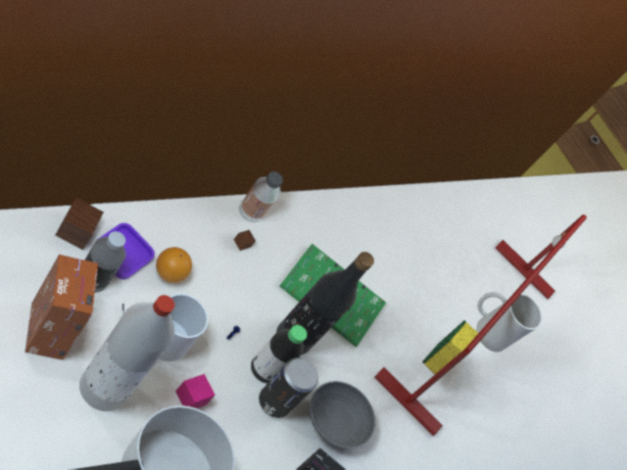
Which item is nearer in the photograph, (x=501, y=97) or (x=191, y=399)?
(x=191, y=399)

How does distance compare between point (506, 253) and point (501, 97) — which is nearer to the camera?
point (506, 253)

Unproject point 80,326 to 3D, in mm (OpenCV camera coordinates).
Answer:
(-382, 150, 2133)

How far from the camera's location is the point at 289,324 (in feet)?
7.894

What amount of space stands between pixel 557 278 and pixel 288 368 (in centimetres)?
83.9

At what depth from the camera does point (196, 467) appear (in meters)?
2.230

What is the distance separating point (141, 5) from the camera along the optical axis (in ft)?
7.638

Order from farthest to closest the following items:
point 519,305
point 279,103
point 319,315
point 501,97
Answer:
point 501,97 → point 279,103 → point 519,305 → point 319,315

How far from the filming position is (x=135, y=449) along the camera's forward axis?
6.908 feet

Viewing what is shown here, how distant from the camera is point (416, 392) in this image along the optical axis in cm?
246.4

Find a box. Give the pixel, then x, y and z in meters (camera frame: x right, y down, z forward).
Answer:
[62,307], at (-0.403, 0.117, 2.084)

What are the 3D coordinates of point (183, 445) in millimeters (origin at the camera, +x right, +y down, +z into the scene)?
(-224, 363, 2242)

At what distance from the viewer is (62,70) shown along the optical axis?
242.2 cm

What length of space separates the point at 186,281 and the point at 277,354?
9.63 inches

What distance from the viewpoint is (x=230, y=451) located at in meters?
2.175

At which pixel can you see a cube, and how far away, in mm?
(79, 223), 2320 mm

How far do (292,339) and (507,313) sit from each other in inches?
17.70

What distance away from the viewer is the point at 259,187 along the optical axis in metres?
2.502

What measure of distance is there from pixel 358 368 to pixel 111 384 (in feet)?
1.809
